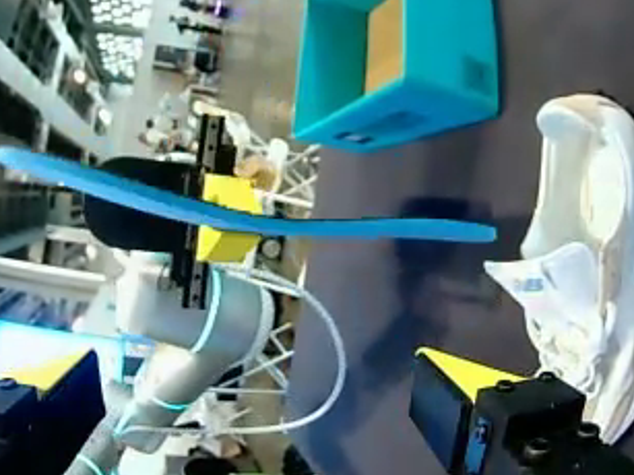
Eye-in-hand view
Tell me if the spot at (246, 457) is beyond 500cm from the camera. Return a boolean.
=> false
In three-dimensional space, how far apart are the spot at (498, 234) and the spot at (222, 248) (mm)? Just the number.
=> 355
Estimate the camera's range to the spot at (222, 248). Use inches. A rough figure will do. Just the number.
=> 9
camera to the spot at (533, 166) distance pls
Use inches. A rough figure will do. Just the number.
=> 17
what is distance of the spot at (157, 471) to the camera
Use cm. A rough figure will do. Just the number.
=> 327
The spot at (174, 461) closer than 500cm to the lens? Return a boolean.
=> true
